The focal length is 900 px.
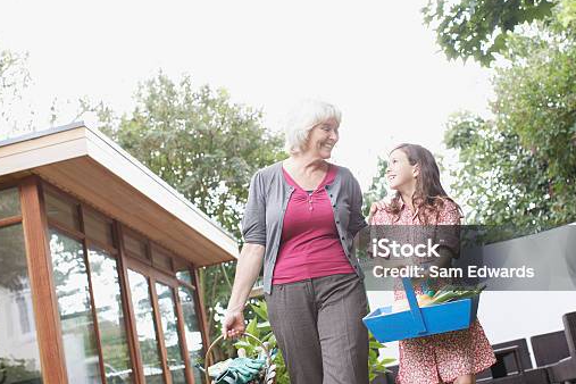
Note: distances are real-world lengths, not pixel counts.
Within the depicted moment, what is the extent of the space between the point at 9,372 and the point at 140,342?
233 cm

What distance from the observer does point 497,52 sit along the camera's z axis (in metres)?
7.12

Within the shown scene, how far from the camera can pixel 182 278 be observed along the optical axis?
36.7 feet

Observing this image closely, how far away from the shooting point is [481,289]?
3342 mm

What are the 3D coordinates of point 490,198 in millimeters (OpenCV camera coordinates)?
(4341, 134, 19244)

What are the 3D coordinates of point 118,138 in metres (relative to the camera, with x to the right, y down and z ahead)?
(-3.75, -1.20, 19.94)

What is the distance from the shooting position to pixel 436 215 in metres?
3.59

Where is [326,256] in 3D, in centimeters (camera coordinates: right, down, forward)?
(14, 24, 333)

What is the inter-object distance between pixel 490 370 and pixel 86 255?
177 inches

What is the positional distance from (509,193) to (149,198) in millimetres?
12482

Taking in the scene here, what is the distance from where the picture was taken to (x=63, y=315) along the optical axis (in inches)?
254

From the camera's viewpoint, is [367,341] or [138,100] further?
[138,100]

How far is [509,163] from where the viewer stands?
18.3m

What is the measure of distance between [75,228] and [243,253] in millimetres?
3980

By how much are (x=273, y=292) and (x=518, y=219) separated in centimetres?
1560

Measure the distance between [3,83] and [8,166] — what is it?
14808mm

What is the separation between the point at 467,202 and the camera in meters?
20.1

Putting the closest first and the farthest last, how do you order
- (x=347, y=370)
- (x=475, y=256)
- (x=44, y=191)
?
(x=347, y=370)
(x=44, y=191)
(x=475, y=256)

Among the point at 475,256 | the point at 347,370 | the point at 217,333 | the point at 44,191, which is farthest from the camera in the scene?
the point at 217,333

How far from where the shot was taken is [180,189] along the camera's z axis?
19540mm

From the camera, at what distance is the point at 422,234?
11.7ft

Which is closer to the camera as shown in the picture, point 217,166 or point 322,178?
point 322,178

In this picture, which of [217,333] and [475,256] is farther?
[217,333]
